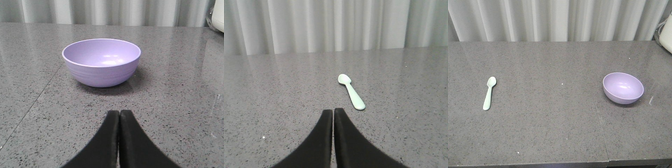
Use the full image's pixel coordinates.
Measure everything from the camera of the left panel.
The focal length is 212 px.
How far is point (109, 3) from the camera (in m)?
0.748
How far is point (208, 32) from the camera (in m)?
0.693
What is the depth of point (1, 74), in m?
0.408
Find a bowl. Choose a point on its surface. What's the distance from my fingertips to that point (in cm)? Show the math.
Where the fingertips would meet: pixel (120, 126), depth ≈ 12.0 cm
Bowl: pixel (101, 61), depth ≈ 42.3 cm
Forward = object depth - fingertip depth = 42.3 - 12.0 = 30.3 cm
Right of the fingertips ≈ -3.8 cm
Down from the fingertips ≈ -5.3 cm
Distance = sqrt(forward^2 + right^2 + down^2) = sqrt(30.3^2 + (-3.8)^2 + (-5.3)^2) = 31.0 cm
